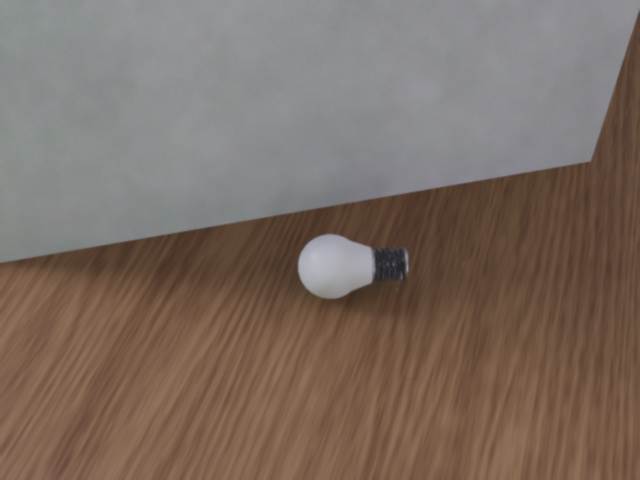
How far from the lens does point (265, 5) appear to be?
0.269 metres

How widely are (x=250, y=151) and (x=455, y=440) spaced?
0.382 feet

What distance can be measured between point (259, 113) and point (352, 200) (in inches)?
2.30

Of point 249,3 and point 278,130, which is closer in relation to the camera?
point 249,3

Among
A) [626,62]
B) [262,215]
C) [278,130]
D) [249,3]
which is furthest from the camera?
[626,62]

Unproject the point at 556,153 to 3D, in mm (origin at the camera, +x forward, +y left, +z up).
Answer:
(350, -91, 33)

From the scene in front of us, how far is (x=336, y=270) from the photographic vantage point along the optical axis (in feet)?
0.958

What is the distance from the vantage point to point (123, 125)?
0.940 ft

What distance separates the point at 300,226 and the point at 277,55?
0.232 ft

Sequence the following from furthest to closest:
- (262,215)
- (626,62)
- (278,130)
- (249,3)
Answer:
(626,62), (262,215), (278,130), (249,3)

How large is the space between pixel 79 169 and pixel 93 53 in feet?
0.146

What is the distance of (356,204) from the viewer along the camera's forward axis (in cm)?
33.8

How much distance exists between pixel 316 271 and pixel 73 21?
106 millimetres

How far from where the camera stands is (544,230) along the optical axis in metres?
0.331

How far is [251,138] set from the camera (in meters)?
0.304

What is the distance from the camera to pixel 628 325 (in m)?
0.302

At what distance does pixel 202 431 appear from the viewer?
0.270 m

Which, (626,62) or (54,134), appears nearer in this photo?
(54,134)

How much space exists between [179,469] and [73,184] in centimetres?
10.0

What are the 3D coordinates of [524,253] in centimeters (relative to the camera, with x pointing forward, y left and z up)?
(32.3, -7.3, -0.5)

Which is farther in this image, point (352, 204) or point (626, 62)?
point (626, 62)

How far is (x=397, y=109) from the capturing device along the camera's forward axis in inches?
12.28

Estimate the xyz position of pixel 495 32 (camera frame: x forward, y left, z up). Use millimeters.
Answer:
(299, -58, 68)
